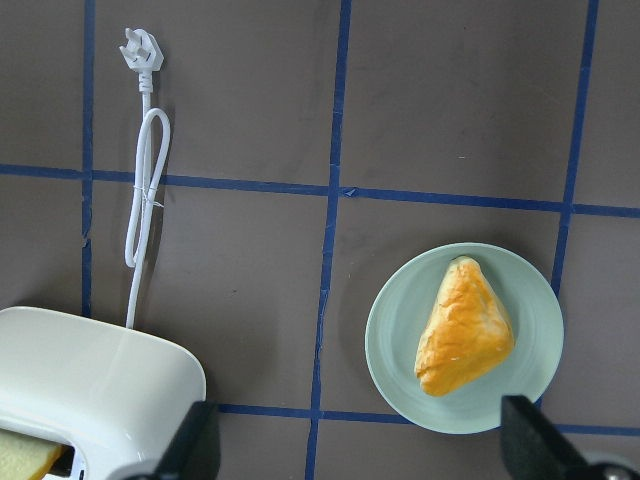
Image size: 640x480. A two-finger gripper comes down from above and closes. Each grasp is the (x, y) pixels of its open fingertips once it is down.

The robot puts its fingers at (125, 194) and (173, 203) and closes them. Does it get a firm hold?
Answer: Yes

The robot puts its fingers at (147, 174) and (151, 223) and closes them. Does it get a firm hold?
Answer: No

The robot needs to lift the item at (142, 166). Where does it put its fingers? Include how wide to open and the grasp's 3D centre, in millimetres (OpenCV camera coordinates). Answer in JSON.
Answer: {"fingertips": [[126, 197], [172, 206]], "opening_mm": 46, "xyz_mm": [-172, -37, 464]}

